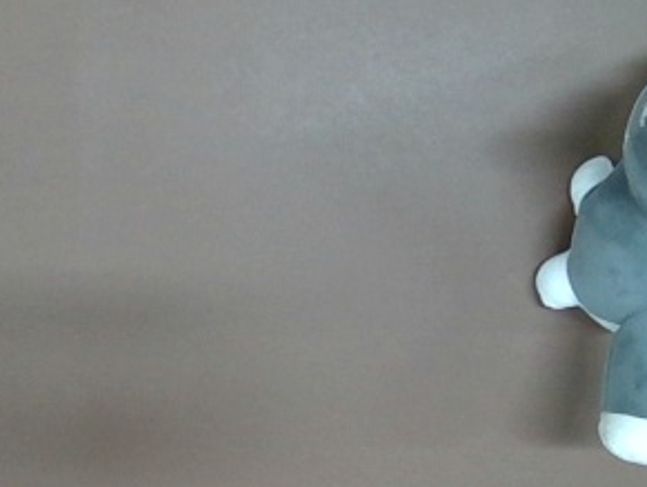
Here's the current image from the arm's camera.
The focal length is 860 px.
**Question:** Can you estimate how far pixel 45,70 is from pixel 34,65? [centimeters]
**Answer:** 0.9

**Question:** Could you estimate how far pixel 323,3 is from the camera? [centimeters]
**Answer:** 62.3

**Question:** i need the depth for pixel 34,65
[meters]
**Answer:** 0.608

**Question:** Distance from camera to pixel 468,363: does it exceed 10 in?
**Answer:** yes

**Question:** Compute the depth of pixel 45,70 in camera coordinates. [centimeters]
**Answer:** 60.9

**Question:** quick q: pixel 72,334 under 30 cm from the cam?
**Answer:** no

